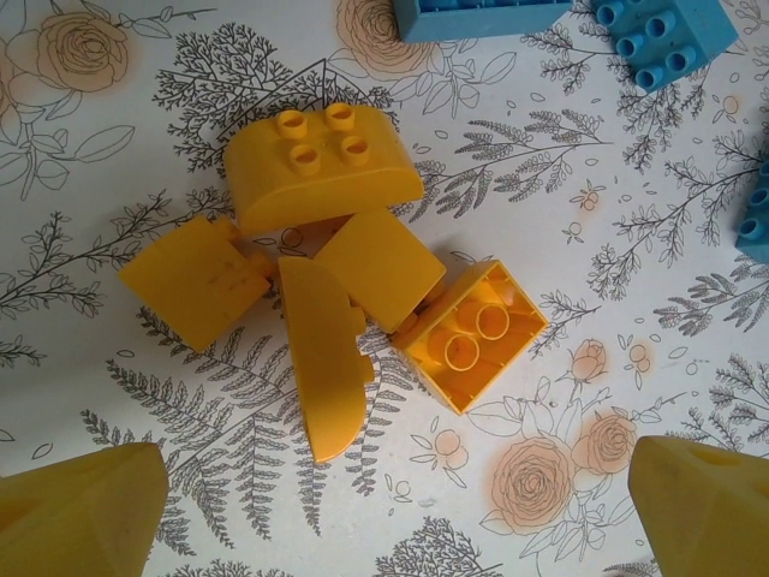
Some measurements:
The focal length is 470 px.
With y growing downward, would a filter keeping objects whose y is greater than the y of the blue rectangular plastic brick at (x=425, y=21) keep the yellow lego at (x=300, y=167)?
yes
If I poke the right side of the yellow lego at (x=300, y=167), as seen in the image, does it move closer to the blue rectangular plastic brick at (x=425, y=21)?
no
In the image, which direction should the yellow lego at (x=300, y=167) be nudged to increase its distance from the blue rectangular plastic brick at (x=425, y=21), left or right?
left
